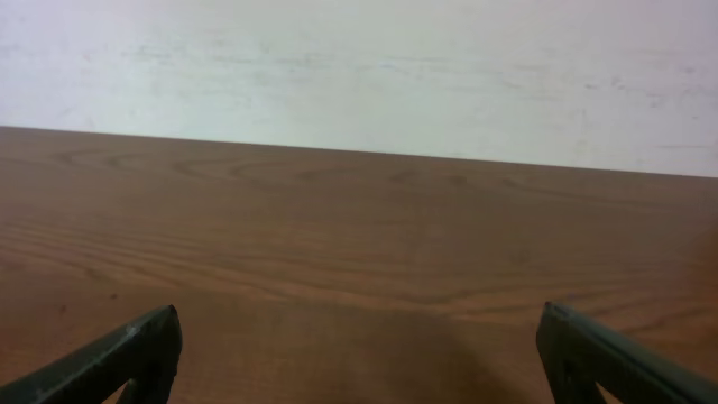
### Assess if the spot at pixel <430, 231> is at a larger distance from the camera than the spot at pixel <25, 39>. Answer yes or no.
no

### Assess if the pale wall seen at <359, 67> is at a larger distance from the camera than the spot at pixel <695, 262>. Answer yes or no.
yes

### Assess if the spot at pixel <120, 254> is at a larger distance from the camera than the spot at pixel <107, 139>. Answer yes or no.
no

